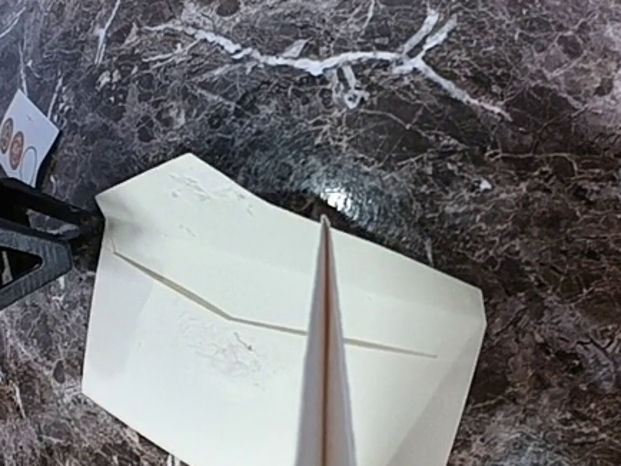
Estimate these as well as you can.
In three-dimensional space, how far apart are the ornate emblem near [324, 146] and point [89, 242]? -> No ornate emblem in view.
